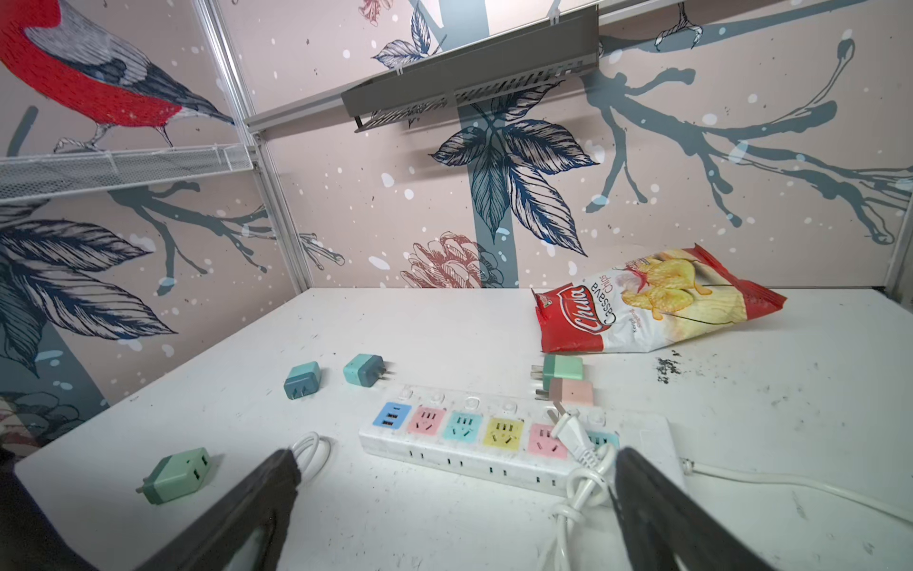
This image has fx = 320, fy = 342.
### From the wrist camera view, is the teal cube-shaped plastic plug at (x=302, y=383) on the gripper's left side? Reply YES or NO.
YES

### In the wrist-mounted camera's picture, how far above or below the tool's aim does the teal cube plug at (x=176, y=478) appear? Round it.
down: 24 centimetres

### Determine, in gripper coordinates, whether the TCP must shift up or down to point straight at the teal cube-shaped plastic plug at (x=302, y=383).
down

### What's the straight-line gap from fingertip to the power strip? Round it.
24 centimetres

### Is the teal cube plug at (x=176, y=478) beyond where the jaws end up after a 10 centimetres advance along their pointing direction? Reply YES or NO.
YES

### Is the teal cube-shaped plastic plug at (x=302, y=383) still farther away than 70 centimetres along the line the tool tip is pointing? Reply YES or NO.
NO

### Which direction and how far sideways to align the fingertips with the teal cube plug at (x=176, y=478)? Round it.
left: 29 centimetres

